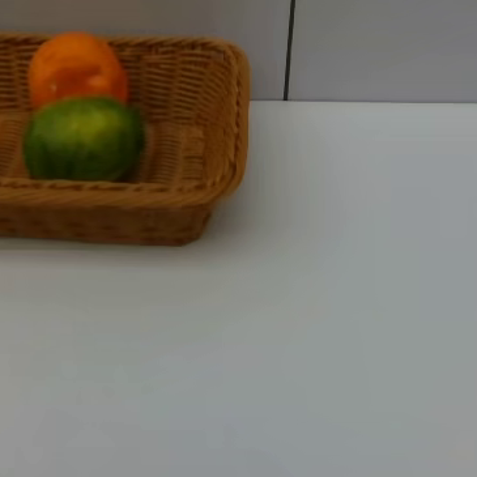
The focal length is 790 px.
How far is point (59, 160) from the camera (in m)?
0.524
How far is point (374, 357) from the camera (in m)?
0.474
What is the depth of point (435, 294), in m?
0.507
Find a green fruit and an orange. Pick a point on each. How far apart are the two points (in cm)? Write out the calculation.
Green fruit: pixel (80, 137), depth ≈ 52.1 cm
Orange: pixel (76, 64), depth ≈ 55.6 cm
Gap across the image ≈ 5.9 cm
Depth gap = 55.6 - 52.1 = 3.5 cm
Distance = √(gap across the image² + depth gap²) = √(5.9² + 3.5²) = 6.9 cm
